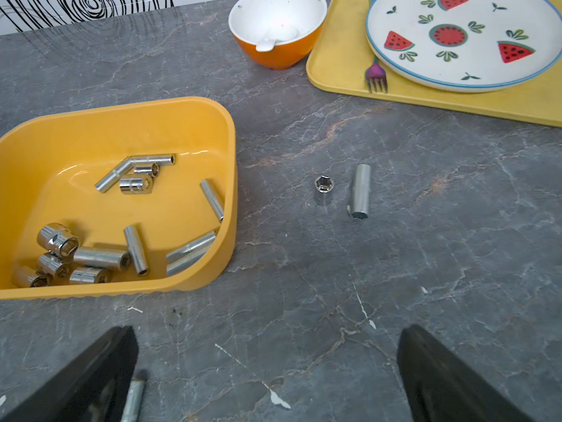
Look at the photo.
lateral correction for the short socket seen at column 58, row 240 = left
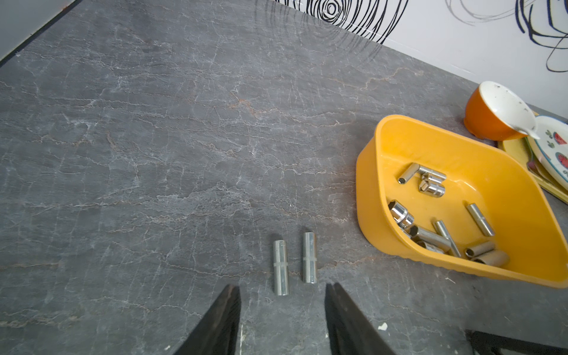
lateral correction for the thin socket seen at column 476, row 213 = right
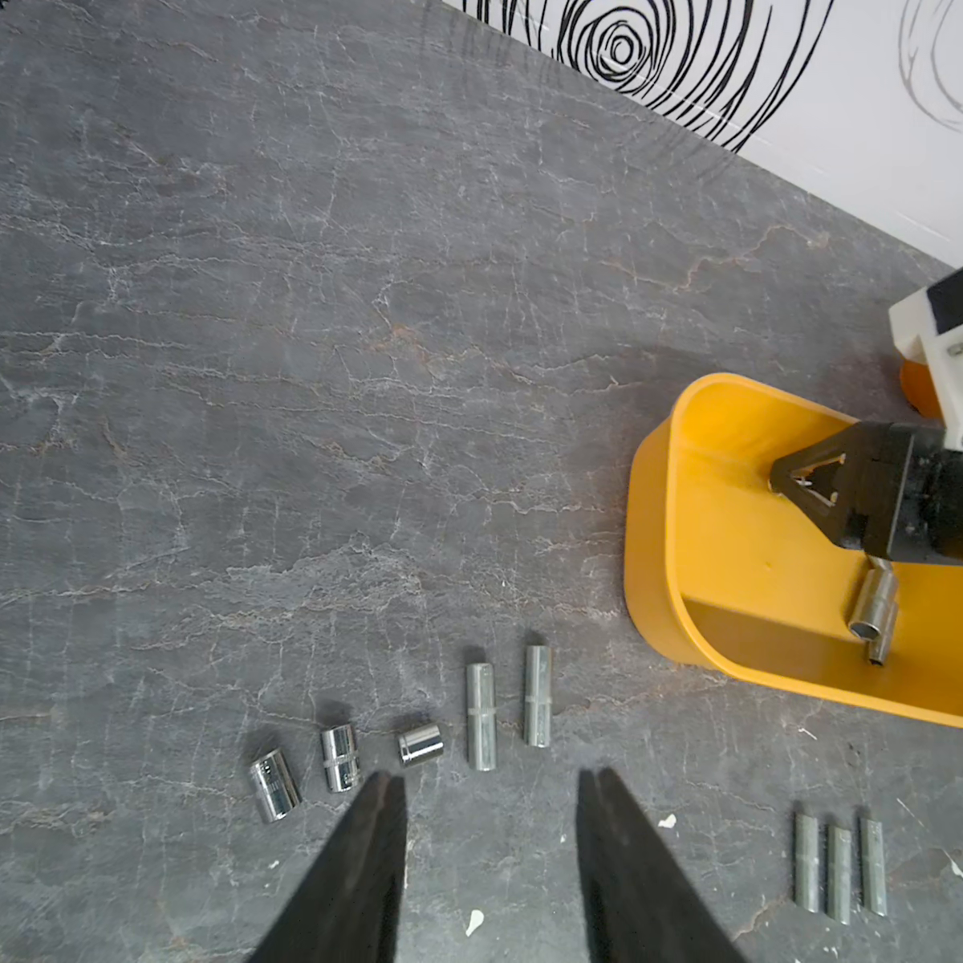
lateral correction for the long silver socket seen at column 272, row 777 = left
